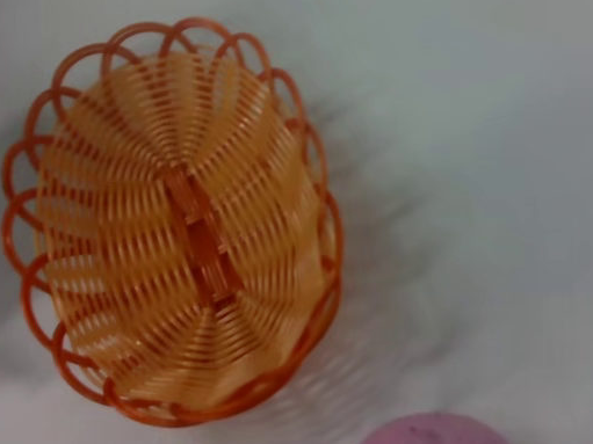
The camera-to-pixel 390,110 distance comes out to 0.309 meters.
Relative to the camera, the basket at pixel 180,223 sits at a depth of 0.292 meters.
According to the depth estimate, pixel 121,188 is 0.298 meters from the camera.
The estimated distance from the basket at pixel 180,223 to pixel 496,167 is 0.131 meters.
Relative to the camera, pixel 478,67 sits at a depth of 0.309 meters.
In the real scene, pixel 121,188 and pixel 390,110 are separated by 0.121 meters, point to point.
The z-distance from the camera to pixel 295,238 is 0.274 meters.
